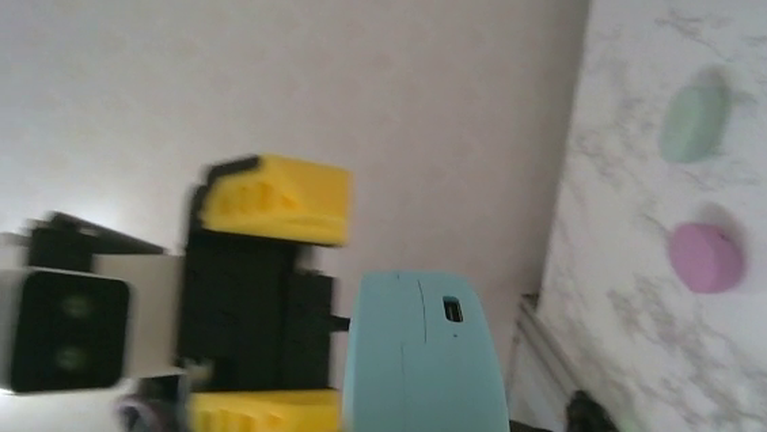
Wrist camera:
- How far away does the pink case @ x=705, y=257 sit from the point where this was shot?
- 37.6 centimetres
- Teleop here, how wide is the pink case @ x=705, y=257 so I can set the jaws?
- 5.0 centimetres
